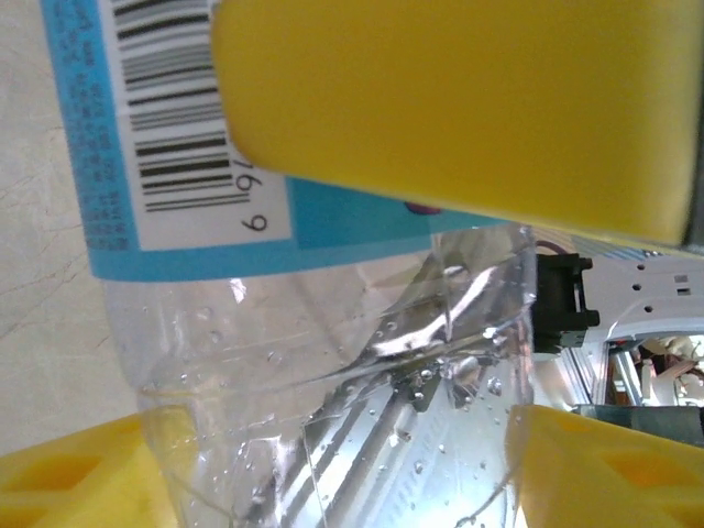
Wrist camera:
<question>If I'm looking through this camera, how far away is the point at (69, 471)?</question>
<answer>Roughly 2.8 inches</answer>
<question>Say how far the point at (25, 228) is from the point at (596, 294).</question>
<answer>Roughly 15.1 inches</answer>
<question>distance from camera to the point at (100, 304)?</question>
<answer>Roughly 8.6 inches</answer>
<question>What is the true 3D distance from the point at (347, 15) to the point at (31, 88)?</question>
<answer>Roughly 9.8 inches</answer>
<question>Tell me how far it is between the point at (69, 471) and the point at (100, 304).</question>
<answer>Roughly 6.7 inches</answer>
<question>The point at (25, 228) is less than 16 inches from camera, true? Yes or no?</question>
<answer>Yes</answer>
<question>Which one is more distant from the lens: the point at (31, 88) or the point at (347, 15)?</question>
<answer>The point at (31, 88)</answer>
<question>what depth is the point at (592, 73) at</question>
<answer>Roughly 1.3 inches</answer>
